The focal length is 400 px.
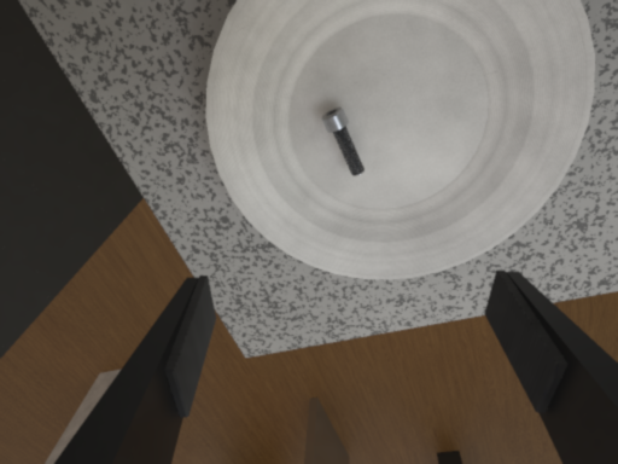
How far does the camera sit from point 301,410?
71.43 inches

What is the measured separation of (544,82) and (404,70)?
0.06m

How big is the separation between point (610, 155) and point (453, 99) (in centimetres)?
9.3

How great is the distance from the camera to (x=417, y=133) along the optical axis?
0.694 ft

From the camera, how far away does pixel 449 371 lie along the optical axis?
1593mm

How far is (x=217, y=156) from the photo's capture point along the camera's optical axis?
20.7 centimetres

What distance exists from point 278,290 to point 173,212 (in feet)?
0.29

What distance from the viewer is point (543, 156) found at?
19.9 cm

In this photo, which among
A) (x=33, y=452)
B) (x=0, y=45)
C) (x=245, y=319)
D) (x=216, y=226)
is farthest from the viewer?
(x=33, y=452)

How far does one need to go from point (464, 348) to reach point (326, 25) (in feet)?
5.08

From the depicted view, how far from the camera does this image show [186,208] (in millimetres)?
253

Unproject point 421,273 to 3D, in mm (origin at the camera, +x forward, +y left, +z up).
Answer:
(239, -67, -25)

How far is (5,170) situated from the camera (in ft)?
1.81

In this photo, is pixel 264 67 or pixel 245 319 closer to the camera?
pixel 264 67

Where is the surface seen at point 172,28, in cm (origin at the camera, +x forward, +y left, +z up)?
(19.7, 6.7, 10.0)

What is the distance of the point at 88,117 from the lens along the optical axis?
734 millimetres

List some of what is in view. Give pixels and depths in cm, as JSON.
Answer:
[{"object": "bolt", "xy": [343, 138], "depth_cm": 20.6}, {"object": "plate", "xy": [417, 127], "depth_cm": 21.0}]

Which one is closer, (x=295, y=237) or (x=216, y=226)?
(x=295, y=237)
